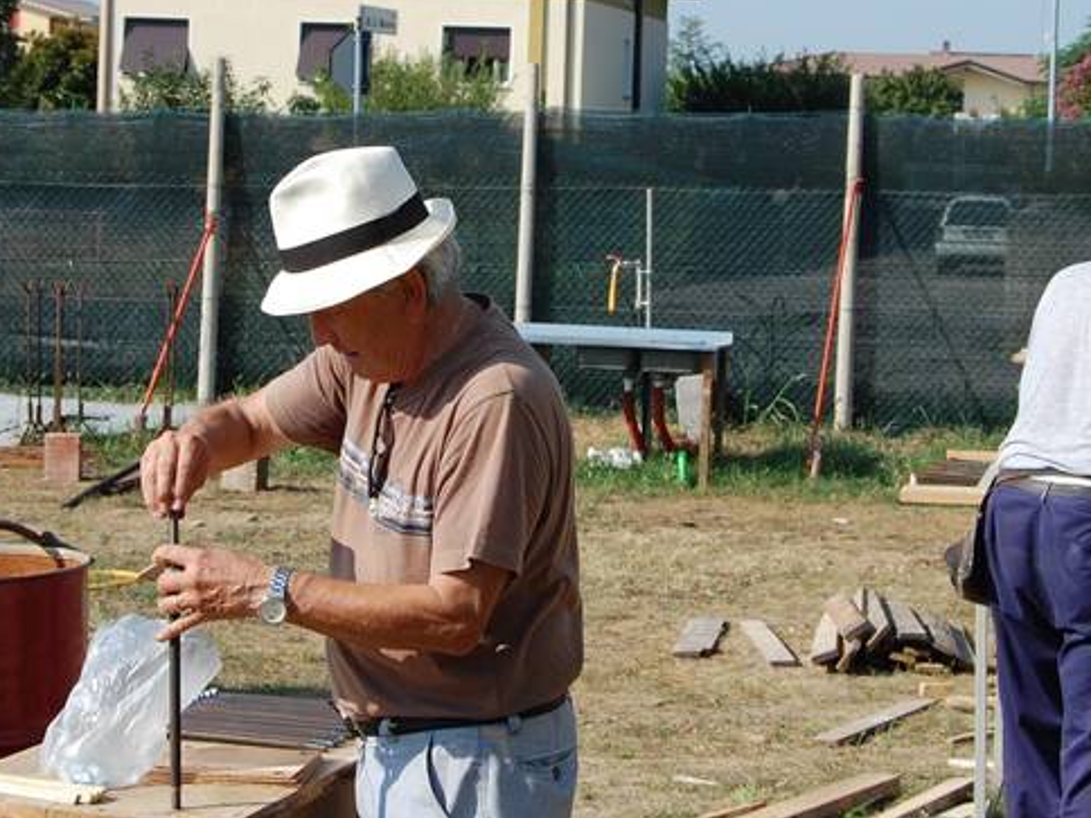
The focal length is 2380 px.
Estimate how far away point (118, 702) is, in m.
4.078
